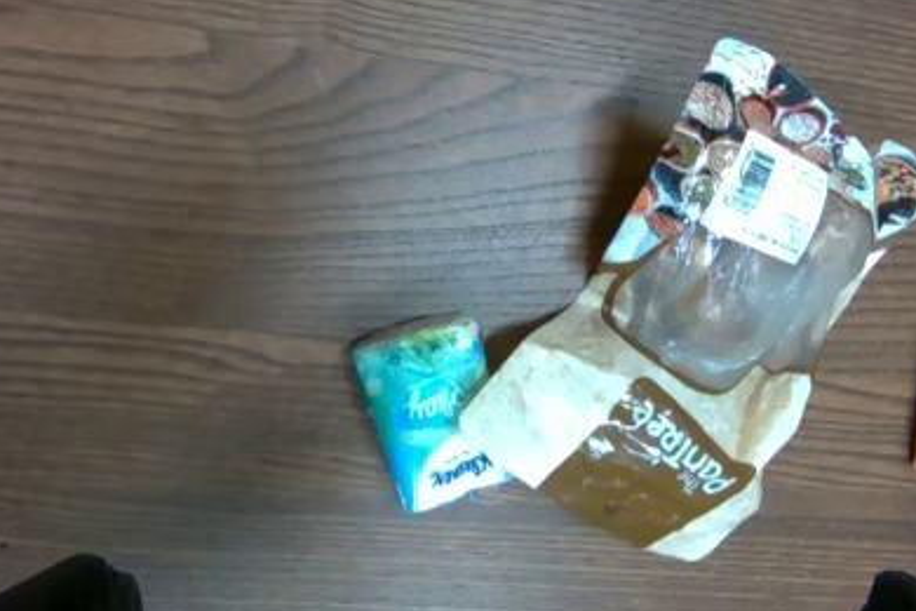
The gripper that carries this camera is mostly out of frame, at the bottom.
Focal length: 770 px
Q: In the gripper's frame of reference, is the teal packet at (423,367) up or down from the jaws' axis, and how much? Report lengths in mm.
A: 76 mm down
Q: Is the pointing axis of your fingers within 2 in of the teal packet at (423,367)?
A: No
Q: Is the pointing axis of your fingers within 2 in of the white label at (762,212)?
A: No
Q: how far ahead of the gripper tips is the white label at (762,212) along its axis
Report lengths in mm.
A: Roughly 216 mm
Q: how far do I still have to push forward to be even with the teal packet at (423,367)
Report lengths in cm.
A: Roughly 20 cm
